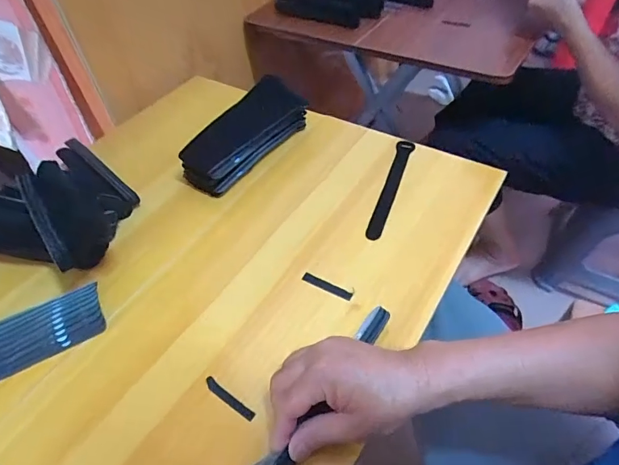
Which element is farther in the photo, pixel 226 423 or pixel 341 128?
pixel 341 128

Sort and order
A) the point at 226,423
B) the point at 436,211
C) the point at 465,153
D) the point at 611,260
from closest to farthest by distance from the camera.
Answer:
the point at 226,423, the point at 436,211, the point at 465,153, the point at 611,260

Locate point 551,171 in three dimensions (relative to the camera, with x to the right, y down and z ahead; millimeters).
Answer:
(469, -119, 806)

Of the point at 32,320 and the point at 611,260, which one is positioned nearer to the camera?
the point at 32,320

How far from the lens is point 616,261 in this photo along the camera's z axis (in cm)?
91.1

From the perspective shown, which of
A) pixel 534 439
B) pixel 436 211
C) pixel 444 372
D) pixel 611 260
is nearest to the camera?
pixel 444 372

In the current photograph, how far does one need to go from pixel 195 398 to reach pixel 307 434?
0.397 ft

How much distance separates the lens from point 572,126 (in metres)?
0.782

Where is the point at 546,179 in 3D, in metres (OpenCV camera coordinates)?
(0.463, -0.104, 0.811)

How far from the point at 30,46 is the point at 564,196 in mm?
976

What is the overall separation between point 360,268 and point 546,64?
1.882ft

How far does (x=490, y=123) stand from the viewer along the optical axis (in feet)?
2.662

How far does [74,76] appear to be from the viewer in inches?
27.17

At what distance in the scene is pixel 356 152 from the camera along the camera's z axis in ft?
2.022

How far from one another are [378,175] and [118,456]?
445mm

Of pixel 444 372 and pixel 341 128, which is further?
pixel 341 128

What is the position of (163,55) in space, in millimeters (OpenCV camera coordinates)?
(-389, -472, 1108)

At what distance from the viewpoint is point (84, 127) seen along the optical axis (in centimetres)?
75.3

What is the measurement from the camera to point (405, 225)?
1.707 ft

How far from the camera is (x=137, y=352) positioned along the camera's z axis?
443 millimetres

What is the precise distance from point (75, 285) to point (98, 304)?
0.055 meters

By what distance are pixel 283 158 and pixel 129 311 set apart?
30.8 cm

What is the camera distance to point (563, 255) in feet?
3.186
